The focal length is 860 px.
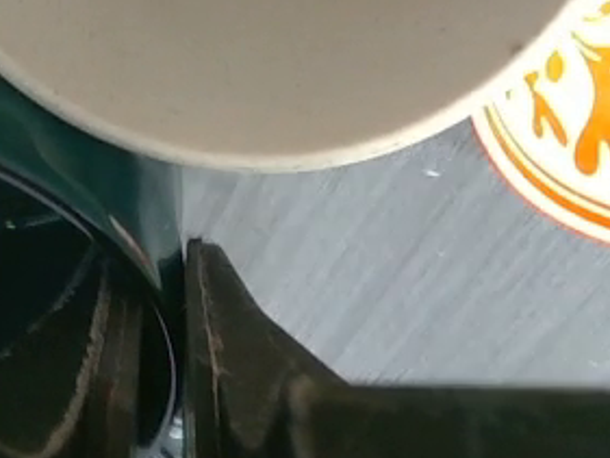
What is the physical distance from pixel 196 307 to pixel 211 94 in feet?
0.12

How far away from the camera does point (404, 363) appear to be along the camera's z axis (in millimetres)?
329

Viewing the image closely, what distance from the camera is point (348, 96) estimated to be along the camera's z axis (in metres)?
0.12

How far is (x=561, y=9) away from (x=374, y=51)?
0.03m

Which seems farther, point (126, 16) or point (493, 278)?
point (493, 278)

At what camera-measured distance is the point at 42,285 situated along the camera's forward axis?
0.18 metres

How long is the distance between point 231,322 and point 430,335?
0.759 ft

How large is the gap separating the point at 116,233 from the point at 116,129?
1.5cm

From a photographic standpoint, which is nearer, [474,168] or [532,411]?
[532,411]

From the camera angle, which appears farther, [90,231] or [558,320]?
[558,320]

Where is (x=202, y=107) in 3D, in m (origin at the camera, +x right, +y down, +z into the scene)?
(-0.015, -0.018, 0.122)

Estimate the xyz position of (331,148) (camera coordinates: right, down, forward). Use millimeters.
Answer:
(3, -11, 115)

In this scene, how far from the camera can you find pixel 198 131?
0.390 feet

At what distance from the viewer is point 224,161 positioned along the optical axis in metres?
0.12

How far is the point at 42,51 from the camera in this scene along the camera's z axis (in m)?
0.11

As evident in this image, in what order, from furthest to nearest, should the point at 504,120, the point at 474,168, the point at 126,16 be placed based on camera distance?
the point at 474,168
the point at 504,120
the point at 126,16

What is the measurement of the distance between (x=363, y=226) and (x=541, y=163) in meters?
0.09

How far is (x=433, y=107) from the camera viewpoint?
0.11 m

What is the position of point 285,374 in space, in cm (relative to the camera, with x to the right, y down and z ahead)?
(-0.2, 1.3, 8.2)

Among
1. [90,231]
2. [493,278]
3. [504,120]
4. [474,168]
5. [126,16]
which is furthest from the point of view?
[493,278]

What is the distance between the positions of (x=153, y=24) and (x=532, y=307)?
0.695ft

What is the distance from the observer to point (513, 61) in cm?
10.4

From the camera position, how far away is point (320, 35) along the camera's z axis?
0.428 feet
